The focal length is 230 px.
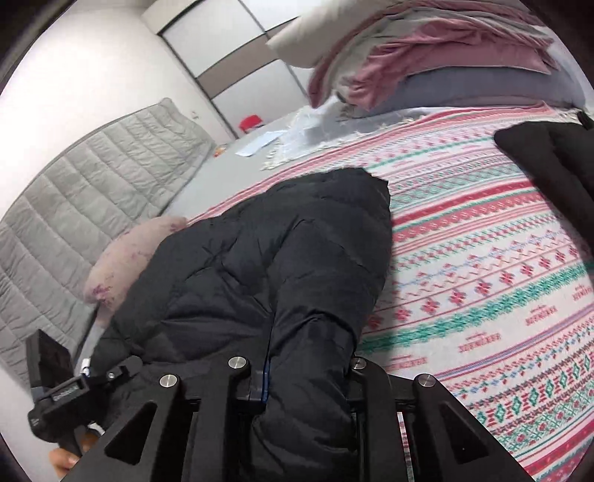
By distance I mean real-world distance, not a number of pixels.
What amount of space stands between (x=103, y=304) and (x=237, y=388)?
0.495 metres

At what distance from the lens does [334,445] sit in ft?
0.201

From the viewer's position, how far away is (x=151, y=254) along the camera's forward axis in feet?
1.542

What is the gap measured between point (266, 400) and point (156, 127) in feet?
5.046

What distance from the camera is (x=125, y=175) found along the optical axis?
801 millimetres

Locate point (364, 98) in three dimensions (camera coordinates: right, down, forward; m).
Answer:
(0.158, -0.385, 0.436)

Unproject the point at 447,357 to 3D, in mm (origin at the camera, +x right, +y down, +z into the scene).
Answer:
(121, 81, 146)

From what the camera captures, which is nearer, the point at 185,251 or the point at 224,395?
the point at 224,395

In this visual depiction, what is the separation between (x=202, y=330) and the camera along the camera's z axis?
15.1 centimetres

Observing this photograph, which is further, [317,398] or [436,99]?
[436,99]

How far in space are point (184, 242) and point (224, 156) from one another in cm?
110.3

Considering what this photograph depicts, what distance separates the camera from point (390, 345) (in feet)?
0.584

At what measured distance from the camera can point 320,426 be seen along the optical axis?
0.214 feet

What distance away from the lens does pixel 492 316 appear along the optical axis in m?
0.143

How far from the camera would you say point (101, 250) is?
0.629 metres

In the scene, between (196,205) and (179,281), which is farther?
(196,205)

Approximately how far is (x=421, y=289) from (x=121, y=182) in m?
1.157
